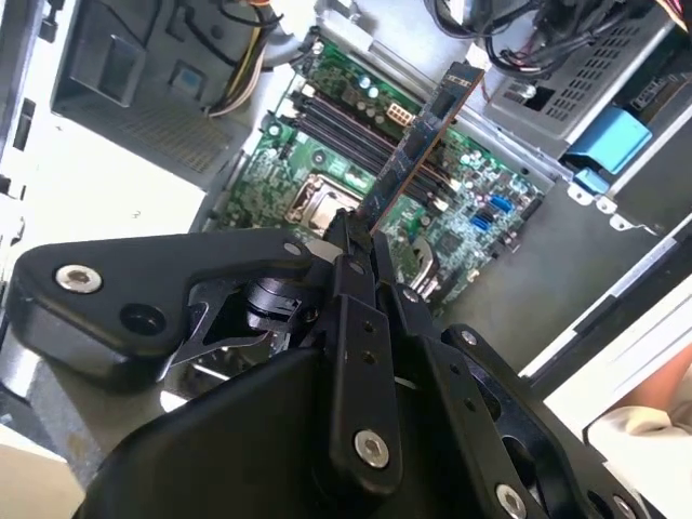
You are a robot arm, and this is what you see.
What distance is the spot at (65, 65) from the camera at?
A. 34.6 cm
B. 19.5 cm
B. 19.5 cm
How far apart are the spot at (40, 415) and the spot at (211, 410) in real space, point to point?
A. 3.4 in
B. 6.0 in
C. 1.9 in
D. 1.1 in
D. 1.1 in
